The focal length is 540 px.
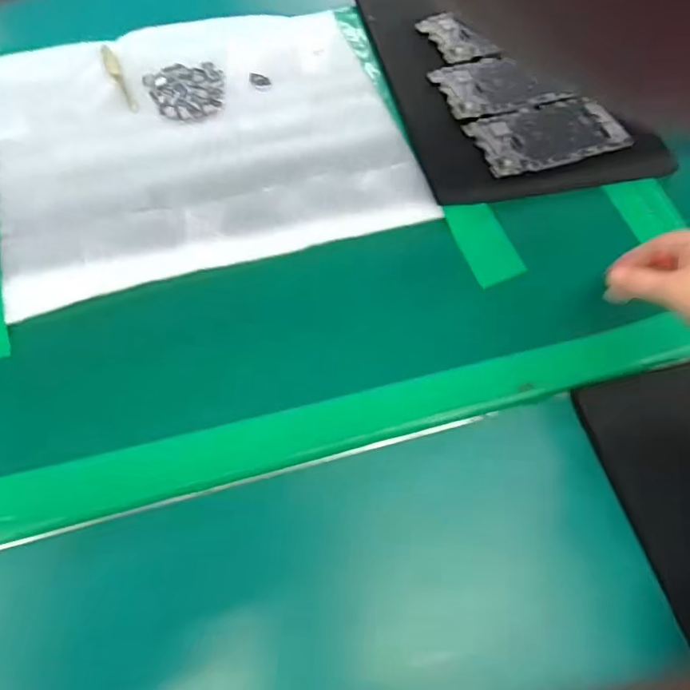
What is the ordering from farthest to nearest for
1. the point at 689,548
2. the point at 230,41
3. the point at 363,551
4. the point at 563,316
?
the point at 230,41, the point at 363,551, the point at 563,316, the point at 689,548

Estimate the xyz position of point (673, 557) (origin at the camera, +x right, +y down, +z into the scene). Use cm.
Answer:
(23.3, 15.1, 38.3)

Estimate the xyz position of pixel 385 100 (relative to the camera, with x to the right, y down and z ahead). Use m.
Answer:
(0.040, -0.244, 0.538)

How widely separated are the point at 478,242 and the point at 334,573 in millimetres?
326

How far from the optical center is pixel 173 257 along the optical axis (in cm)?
44.5

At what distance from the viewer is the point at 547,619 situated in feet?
1.416

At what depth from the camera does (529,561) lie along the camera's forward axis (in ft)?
1.460

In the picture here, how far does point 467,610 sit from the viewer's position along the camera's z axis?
1.526 ft

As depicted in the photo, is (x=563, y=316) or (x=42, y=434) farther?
(x=563, y=316)

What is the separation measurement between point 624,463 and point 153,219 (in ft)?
1.387

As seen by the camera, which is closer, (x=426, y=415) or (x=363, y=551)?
(x=426, y=415)

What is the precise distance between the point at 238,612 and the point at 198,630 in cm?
3.6

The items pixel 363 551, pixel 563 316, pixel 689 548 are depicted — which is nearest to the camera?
pixel 689 548

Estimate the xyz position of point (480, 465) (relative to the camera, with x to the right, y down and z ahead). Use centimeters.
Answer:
(11.9, 10.6, 47.5)

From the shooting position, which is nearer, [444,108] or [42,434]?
[42,434]

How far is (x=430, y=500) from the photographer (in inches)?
19.24

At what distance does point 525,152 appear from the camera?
0.513 metres

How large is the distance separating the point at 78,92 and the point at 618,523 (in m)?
0.599

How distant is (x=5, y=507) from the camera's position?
14.47 inches

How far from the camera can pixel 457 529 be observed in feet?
1.566

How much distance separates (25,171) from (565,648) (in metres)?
0.589

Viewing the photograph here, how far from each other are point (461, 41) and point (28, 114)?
17.21 inches

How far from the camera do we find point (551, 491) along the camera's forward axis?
44.1 cm
